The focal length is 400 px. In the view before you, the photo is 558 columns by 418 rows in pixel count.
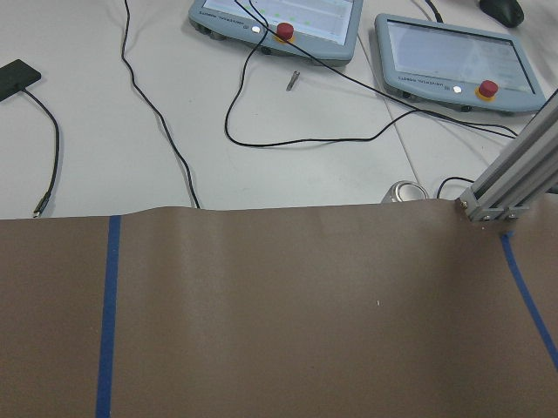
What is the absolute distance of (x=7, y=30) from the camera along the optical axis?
0.651 m

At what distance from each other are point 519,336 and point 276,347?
0.769 ft

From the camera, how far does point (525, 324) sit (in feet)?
1.287

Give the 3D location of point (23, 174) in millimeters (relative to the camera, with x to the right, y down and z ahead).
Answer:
(-327, -46, 516)

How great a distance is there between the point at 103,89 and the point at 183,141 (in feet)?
0.519

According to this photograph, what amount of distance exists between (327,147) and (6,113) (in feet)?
1.514

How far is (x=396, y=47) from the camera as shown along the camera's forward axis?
739mm

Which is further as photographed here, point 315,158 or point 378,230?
point 315,158

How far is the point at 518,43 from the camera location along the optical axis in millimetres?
807

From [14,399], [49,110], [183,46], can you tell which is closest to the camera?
[14,399]

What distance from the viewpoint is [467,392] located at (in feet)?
1.145

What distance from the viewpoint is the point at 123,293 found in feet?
1.140

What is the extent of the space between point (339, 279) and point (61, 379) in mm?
245

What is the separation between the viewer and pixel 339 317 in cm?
36.7

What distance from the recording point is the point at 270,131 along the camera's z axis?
624 mm

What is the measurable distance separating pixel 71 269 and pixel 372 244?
0.283m

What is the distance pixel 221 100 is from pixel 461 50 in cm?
47.1

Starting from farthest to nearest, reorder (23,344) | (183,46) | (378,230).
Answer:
(183,46) → (378,230) → (23,344)

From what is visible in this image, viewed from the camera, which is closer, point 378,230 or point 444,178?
point 378,230

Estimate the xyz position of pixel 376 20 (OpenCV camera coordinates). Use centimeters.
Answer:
(19.0, -37.2, 78.9)

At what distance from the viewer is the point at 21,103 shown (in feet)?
1.894

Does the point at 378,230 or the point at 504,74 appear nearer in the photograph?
the point at 378,230

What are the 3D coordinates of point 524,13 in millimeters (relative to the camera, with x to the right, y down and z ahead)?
(584, -470, 955)
